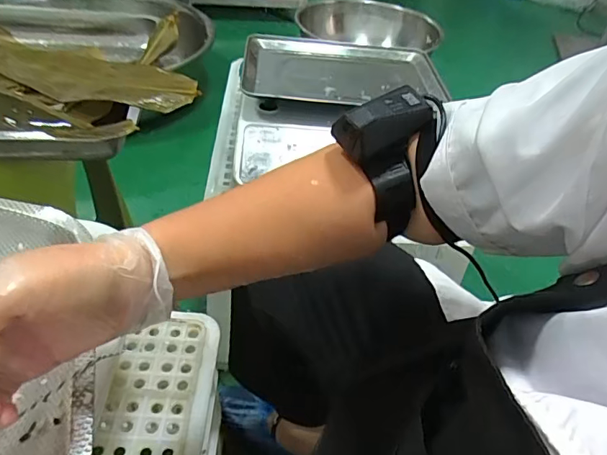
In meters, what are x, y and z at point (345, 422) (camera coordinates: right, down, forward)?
(0.038, 0.180, 0.439)

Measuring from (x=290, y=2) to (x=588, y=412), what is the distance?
242.4cm

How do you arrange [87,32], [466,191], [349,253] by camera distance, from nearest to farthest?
[466,191], [349,253], [87,32]

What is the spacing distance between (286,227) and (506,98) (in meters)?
0.15

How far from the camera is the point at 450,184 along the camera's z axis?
29.6cm

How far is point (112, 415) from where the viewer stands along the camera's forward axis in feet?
1.57

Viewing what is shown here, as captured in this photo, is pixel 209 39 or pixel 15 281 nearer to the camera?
pixel 15 281

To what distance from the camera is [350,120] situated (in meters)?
0.29

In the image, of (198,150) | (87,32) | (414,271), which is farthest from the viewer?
(198,150)

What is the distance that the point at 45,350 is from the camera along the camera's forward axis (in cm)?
26.4

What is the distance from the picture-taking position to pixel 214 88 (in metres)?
1.83

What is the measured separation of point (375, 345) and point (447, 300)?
8.9 cm

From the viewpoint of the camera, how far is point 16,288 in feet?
0.71

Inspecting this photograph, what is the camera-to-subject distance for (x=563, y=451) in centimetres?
17.6

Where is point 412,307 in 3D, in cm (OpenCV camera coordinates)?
(10.6, 7.8, 46.4)

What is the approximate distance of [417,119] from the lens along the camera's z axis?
320 mm

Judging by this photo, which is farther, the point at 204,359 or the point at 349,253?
the point at 204,359

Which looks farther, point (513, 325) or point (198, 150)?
point (198, 150)

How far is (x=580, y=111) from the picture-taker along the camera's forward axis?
230 mm

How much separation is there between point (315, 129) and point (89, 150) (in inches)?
12.89

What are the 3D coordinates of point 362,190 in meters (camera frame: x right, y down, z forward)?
(0.039, -0.025, 0.319)

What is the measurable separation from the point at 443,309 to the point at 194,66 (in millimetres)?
1586

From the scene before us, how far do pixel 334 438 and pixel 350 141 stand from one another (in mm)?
283
